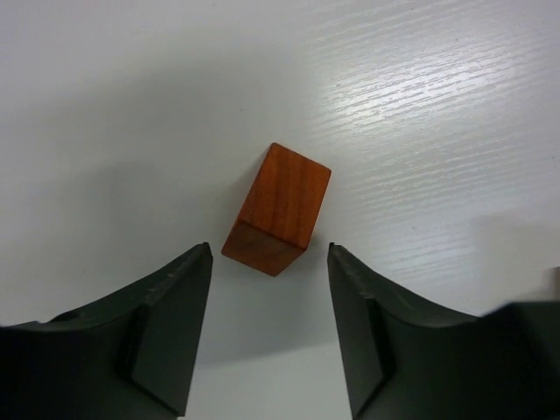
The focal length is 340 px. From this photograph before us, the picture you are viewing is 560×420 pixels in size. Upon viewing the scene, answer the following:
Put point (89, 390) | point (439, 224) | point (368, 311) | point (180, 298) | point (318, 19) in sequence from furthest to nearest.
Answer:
point (439, 224)
point (318, 19)
point (180, 298)
point (368, 311)
point (89, 390)

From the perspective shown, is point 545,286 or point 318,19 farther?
point 545,286

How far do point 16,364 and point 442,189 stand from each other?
157mm

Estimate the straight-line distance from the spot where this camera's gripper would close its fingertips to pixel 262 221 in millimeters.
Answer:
23

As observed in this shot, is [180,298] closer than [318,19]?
Yes

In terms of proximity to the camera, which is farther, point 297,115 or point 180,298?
point 297,115

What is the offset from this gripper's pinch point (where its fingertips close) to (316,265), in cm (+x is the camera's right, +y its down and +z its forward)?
(2.3, 0.8, 1.6)

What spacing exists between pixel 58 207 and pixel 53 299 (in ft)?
0.16

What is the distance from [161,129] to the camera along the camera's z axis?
14.9 centimetres

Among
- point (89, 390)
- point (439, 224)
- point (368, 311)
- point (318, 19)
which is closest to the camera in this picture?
point (89, 390)

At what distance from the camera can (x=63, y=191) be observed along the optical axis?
0.515ft

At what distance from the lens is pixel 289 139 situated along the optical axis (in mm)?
150

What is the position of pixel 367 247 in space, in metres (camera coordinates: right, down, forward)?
(0.040, 0.017, 0.163)

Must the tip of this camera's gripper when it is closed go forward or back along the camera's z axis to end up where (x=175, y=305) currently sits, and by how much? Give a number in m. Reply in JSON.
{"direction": "back", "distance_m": 0.048}

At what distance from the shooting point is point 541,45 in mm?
139

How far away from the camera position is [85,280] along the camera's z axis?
0.555 feet

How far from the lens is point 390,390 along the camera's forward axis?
0.07 m

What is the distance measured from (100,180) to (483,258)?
0.603 ft

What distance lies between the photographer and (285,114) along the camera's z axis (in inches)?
5.79

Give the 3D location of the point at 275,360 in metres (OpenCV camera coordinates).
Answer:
(-0.004, 0.079, 0.180)

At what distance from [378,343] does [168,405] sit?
63mm

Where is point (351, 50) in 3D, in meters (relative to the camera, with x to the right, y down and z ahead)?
(0.028, -0.066, 0.140)

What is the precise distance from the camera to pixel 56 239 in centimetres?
16.3

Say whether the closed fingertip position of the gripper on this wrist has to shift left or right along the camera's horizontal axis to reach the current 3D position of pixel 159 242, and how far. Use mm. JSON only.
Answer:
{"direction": "left", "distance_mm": 52}

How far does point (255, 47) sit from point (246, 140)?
38 mm

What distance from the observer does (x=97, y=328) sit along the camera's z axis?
61 millimetres

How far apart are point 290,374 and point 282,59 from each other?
0.511 ft
